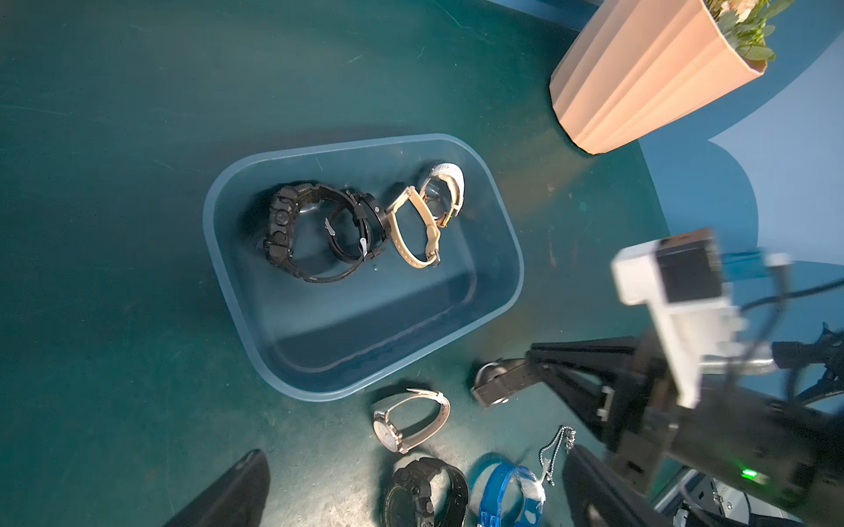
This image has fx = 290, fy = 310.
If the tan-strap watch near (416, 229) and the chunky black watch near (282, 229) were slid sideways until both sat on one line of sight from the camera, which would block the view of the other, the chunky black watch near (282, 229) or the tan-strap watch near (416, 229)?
the chunky black watch
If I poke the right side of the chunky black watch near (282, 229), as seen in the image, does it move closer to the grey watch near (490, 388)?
no
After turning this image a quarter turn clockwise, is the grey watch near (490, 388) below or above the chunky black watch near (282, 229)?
below
